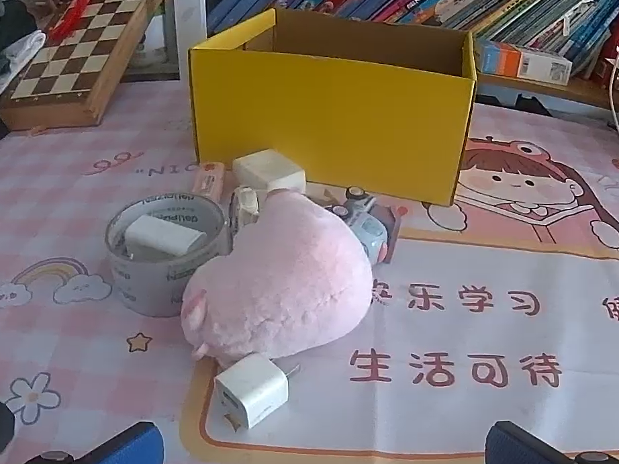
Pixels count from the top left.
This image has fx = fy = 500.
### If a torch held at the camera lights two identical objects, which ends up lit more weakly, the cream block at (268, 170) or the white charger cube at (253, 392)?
The cream block.

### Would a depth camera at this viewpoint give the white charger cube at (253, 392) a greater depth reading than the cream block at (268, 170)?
No.

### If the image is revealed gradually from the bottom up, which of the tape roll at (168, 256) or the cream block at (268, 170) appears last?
The cream block.

